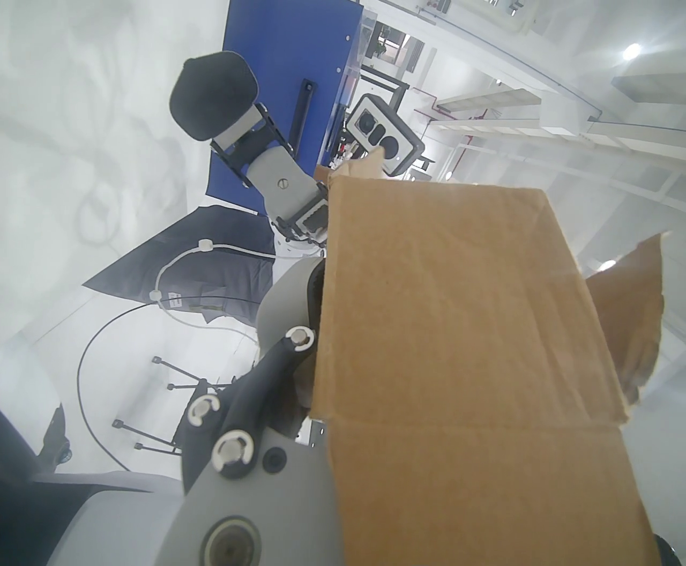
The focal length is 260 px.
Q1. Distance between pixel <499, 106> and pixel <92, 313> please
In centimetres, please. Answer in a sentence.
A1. That's roughly 829.2 centimetres.

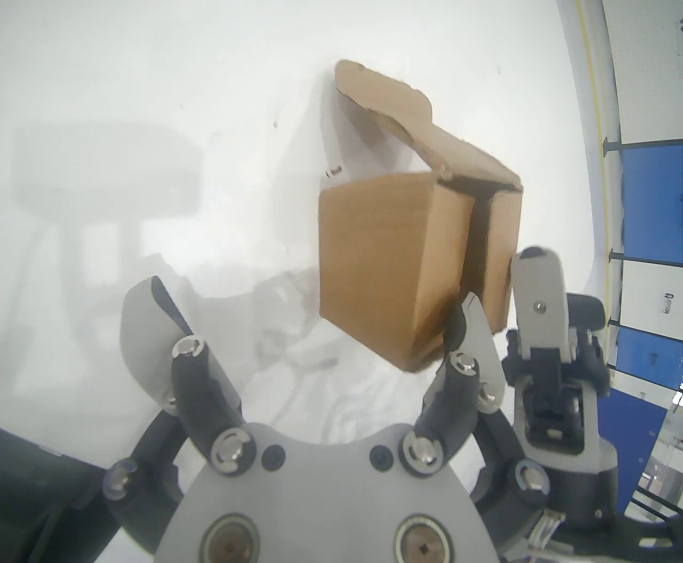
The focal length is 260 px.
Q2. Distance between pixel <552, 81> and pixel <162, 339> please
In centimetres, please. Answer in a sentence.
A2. That's roughly 47.2 centimetres.

